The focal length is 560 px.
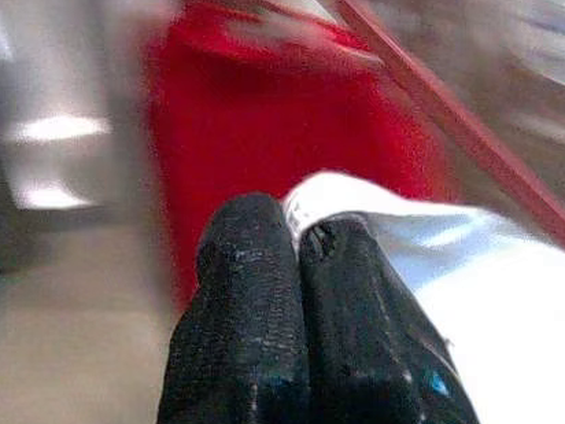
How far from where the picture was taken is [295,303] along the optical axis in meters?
0.07

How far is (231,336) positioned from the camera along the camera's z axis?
2.40 inches

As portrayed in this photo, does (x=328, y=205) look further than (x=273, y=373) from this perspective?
Yes

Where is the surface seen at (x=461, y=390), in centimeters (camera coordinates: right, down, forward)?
(2.0, 1.9, 6.4)

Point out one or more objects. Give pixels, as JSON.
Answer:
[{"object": "red hanger", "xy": [482, 157]}]

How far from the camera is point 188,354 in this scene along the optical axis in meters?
0.06

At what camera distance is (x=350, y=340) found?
64mm

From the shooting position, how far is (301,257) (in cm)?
8.0

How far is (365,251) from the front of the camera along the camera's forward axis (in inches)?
2.97

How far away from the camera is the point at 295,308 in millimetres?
67

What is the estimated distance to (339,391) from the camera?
0.06m

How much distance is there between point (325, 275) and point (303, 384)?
16 mm

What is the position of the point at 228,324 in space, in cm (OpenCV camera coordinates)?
(-0.6, 1.2, 6.2)

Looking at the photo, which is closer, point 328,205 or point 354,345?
point 354,345
